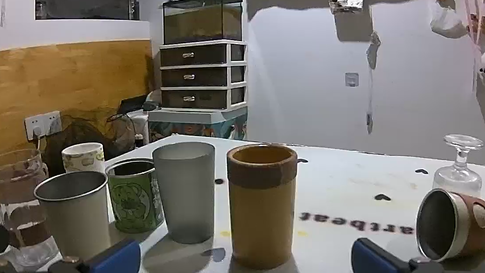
Relative to the tall tan cylinder cup seen at column 262, row 206, tell me if the small cup seen at column 460, row 225 is right or left in the image.
=> right
In this gripper camera view, is the tall tan cylinder cup seen at column 262, row 206 too wide to fit between fingers that open to 0.1 metres?
=> No.
